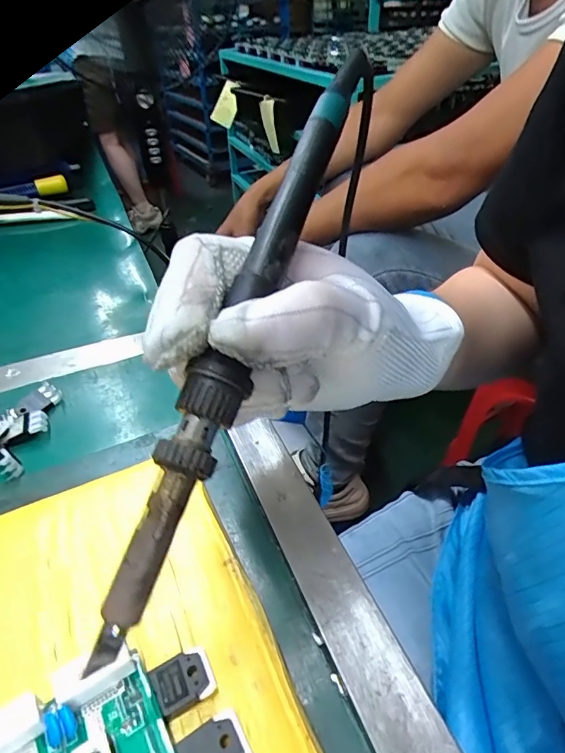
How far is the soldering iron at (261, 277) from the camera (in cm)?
15.5
